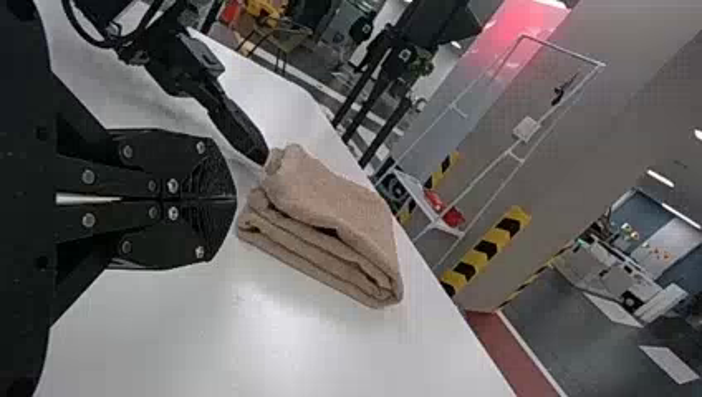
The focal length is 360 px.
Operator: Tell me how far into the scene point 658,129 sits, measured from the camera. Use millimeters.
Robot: 1991 mm
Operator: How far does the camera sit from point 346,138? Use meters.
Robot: 2.512 m
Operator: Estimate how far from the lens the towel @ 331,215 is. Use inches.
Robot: 14.4 in
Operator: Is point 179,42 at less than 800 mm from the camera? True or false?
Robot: true
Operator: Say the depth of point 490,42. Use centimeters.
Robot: 253.1 cm
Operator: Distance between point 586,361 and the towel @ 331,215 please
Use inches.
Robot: 154.7 in
